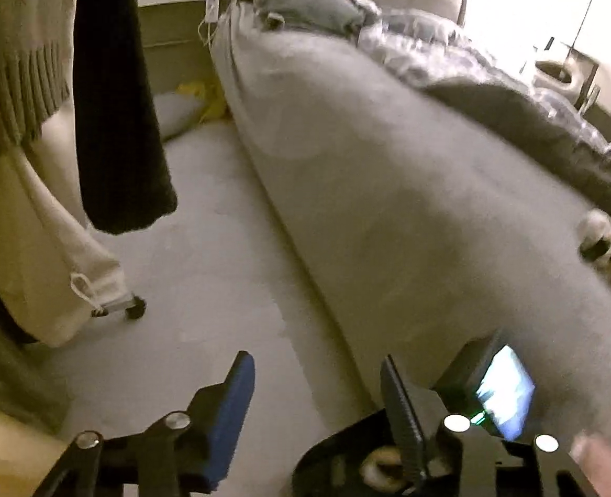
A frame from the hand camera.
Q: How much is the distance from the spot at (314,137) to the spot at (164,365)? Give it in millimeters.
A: about 538mm
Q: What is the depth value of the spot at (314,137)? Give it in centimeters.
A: about 60.2cm
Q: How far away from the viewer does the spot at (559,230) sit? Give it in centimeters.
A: about 33.5cm
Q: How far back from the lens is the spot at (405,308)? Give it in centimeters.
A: about 40.5cm
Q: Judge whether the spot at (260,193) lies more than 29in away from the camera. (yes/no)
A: yes
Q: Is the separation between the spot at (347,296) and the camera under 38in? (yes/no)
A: yes
